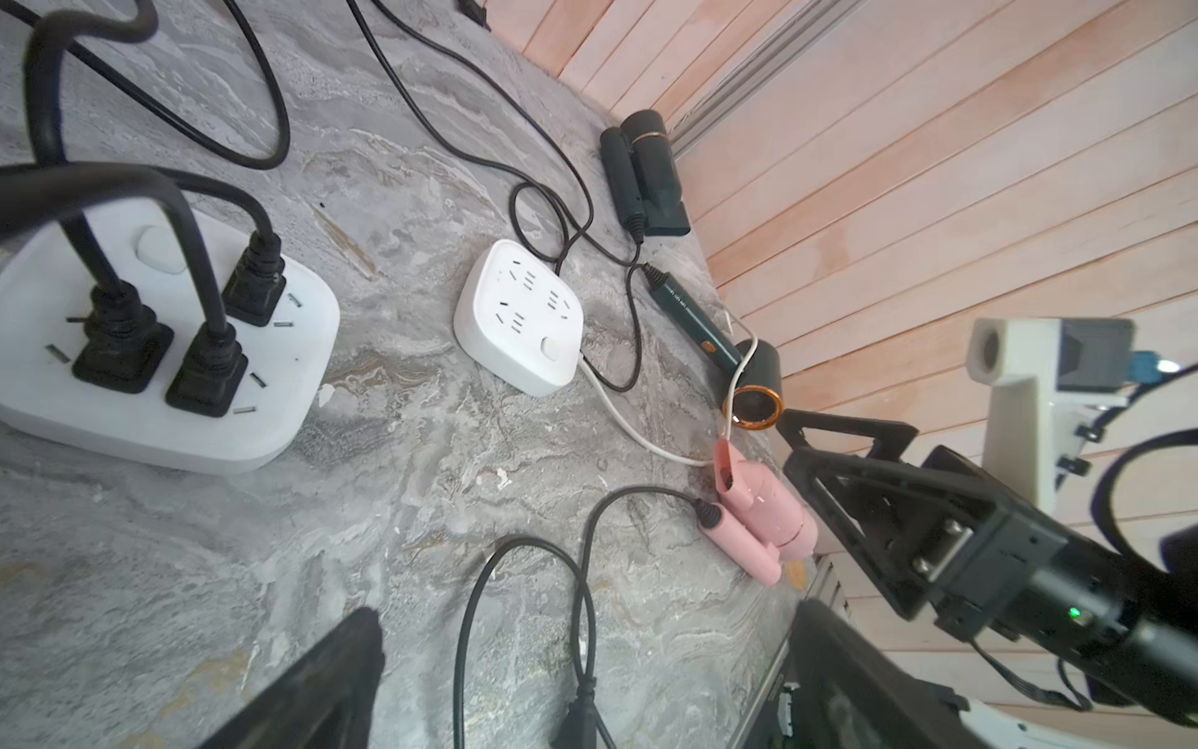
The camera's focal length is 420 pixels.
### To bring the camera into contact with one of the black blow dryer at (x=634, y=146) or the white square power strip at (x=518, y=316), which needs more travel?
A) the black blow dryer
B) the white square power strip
A) the black blow dryer

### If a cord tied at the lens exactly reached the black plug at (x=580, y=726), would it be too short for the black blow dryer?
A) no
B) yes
B) yes

